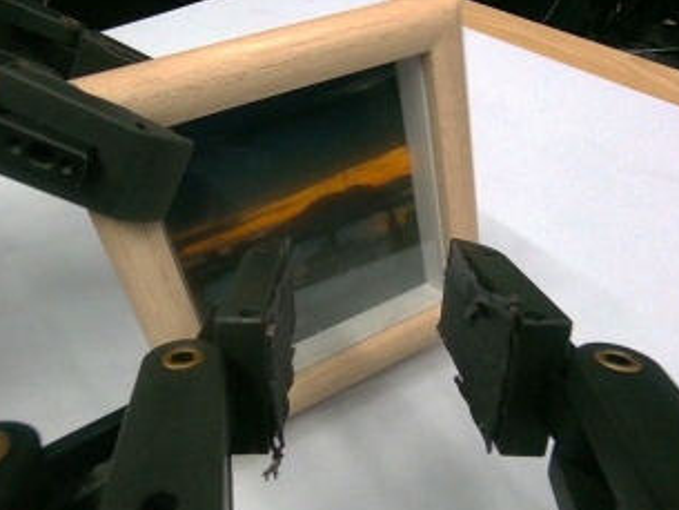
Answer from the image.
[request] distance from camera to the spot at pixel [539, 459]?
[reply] About 16.9 cm from the camera.
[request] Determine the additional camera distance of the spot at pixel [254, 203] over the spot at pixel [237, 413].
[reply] It's 7.0 cm farther away.
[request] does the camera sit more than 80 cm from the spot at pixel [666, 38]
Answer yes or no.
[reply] yes
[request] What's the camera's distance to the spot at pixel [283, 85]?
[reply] Depth: 13.3 cm.
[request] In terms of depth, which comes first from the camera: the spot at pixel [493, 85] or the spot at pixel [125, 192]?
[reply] Should be the spot at pixel [125, 192].
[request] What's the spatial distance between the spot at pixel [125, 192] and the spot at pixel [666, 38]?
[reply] They're about 204.0 cm apart.
